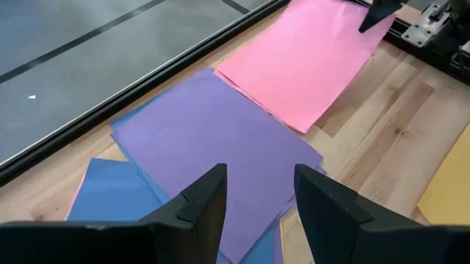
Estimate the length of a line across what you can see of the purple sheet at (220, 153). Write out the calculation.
Real size ≈ 30.3 cm
Opposite edges: (164, 97), (279, 212)
Apparent size = sqrt((279 - 164)^2 + (212 - 97)^2) = 163 px
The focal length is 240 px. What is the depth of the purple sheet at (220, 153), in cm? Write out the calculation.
Distance = focal length * real size / apparent size = 240 * 30.3 / 163 = 44.6 cm
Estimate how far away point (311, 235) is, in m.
0.087
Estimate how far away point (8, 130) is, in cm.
151.7
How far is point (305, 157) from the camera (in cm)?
41.7
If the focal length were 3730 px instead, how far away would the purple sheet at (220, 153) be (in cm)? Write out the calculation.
Distance = focal length * real size / apparent size = 3730 * 30.3 / 163 = 693.4 cm
